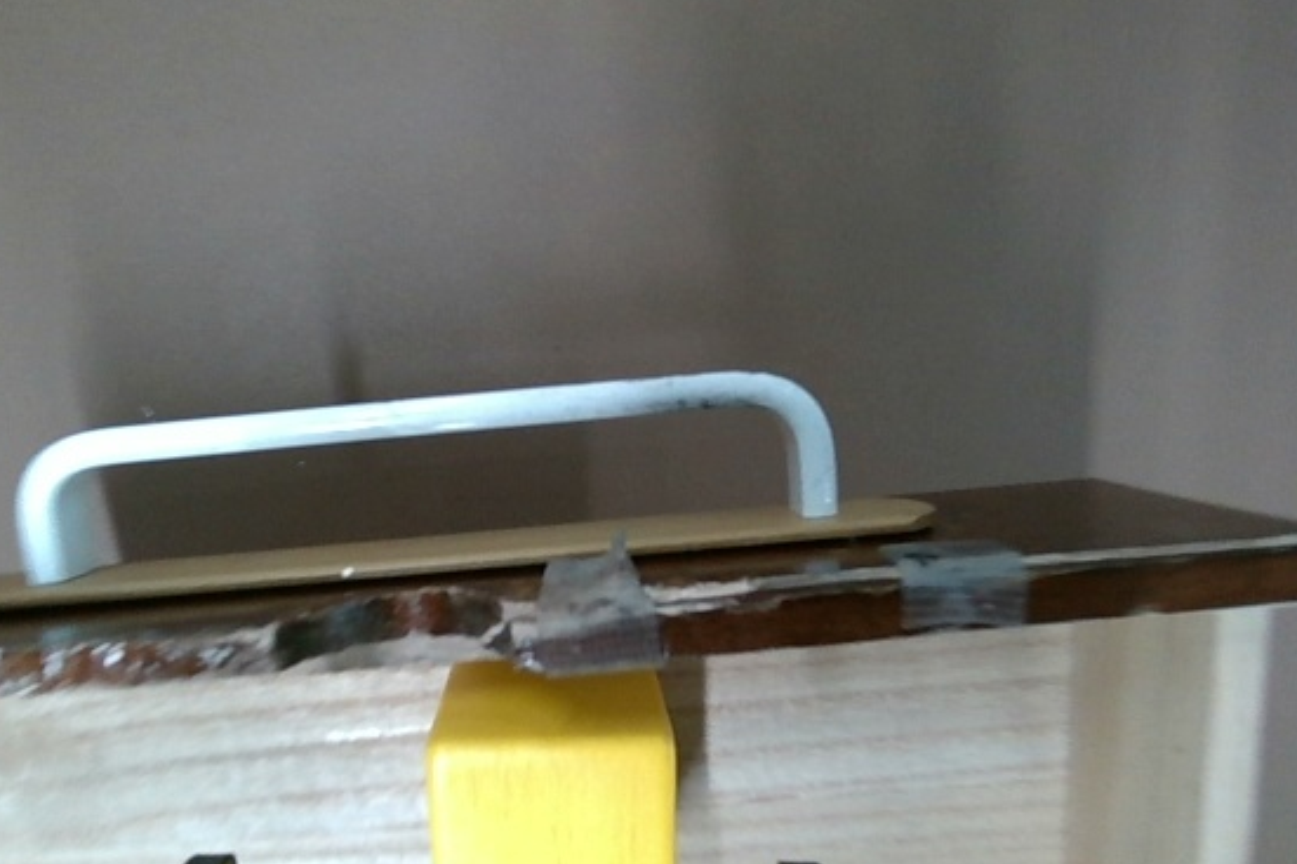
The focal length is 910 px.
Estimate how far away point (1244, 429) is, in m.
0.327
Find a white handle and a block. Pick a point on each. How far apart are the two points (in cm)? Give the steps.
White handle: pixel (60, 547), depth ≈ 19.0 cm
Block: pixel (551, 771), depth ≈ 18.0 cm
Difference in the image plane ≈ 11.2 cm
Depth difference = 19.0 − 18.0 = 1.0 cm
Total distance = √(difference in the image plane² + depth difference²) = √(11.2² + 1.0²) = 11.2 cm
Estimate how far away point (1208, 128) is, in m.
0.300
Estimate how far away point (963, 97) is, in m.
0.298
